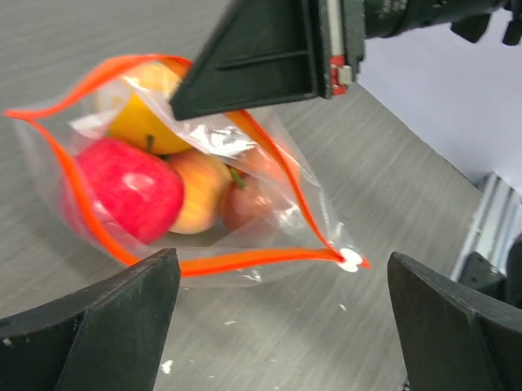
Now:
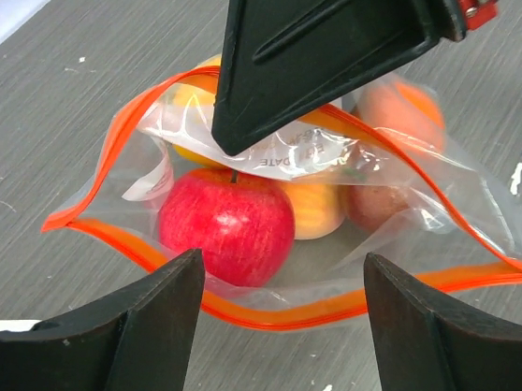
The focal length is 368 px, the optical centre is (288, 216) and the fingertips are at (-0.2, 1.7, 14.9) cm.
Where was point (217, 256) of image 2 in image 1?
[125, 202]
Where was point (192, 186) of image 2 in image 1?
[115, 144]
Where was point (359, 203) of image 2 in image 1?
[235, 203]
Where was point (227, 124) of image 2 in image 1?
[184, 98]
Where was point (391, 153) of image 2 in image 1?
[275, 160]
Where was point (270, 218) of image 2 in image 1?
[172, 187]
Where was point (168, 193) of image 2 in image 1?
[95, 142]
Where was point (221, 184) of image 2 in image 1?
[140, 151]
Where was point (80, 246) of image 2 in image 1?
out of view
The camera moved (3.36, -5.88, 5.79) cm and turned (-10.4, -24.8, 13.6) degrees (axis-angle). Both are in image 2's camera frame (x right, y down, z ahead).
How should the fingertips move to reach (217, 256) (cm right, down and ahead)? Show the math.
Match in image 1: (125, 202)
Lens distortion: small
Corrected for the turn = (125, 202) rotated by (10.4, 24.8, -13.6) degrees = (285, 156)
Parallax in y = 156 - 256 = -100 px
Pixels from centre = 156 - 216 = -60 px
Depth = (focal length × move down - pixels from centre × move ahead) / parallax = (368 × (-5.88) - (-60) × 5.79) / (-100) = (-2163.84 - (-347.4)) / (-100) = -1816.44 / (-100) = 18.2 cm
Right of the camera = (x - centre x) × depth / focal length = (217 - 288) × 18.2 / 368 = -3.5 cm
Down from the camera = (y - centre y) × depth / focal length = (256 - 216) × 18.2 / 368 = 2.0 cm
From the fingertips = (right, down, depth) - fingertips = (-3.5, 2.0, 18.2) - (-0.2, 1.7, 14.9) = (-3.3, 0.3, 3.3) cm
Between the fingers? no
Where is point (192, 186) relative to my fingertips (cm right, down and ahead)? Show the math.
Match in image 1: (115, 144)
Lens distortion: small
Corrected for the turn = (115, 144) rotated by (10.4, 24.8, -13.6) degrees = (263, 105)
Parallax in y = 105 - 186 = -81 px
Pixels from centre = 105 - 216 = -111 px
Depth = (focal length × move down - pixels from centre × move ahead) / parallax = (368 × (-5.88) - (-111) × 5.79) / (-81) = (-2163.84 - (-642.69)) / (-81) = -1521.15 / (-81) = 18.8 cm
Right of the camera = (x - centre x) × depth / focal length = (192 - 288) × 18.8 / 368 = -4.9 cm
Down from the camera = (y - centre y) × depth / focal length = (186 - 216) × 18.8 / 368 = -1.5 cm
From the fingertips = (right, down, depth) - fingertips = (-4.9, -1.5, 18.8) - (-0.2, 1.7, 14.9) = (-4.7, -3.2, 3.9) cm
Between the fingers? no
